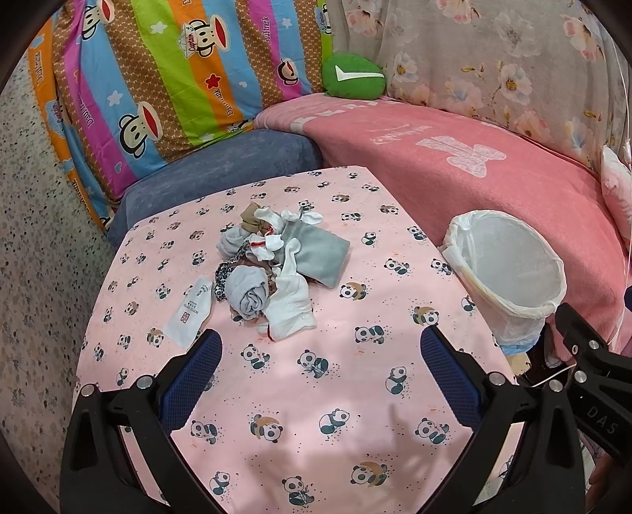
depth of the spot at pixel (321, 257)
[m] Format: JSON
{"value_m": 0.321}
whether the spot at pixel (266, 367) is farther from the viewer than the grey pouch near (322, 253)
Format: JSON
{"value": false}
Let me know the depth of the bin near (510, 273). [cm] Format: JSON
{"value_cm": 41.8}
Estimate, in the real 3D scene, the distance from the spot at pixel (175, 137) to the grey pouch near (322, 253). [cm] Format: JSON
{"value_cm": 88.2}
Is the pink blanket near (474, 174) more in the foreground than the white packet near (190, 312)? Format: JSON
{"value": false}
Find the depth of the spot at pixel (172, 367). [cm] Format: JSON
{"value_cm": 7.4}
